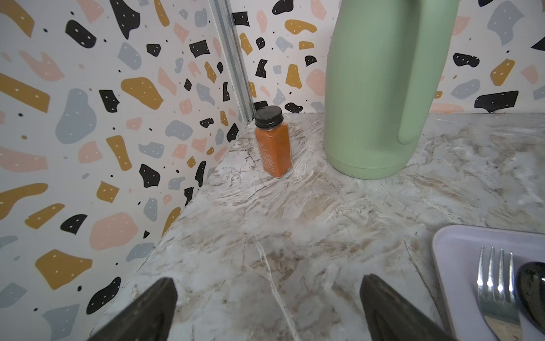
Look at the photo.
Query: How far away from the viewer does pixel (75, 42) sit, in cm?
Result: about 22.6 centimeters
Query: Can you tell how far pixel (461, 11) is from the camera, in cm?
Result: about 29.7 centimeters
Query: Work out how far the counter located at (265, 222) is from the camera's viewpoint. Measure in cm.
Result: about 27.6 centimeters
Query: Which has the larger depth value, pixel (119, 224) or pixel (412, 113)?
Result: pixel (119, 224)
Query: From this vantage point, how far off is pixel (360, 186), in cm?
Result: about 28.4 centimeters
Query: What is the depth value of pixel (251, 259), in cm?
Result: about 24.2 centimeters
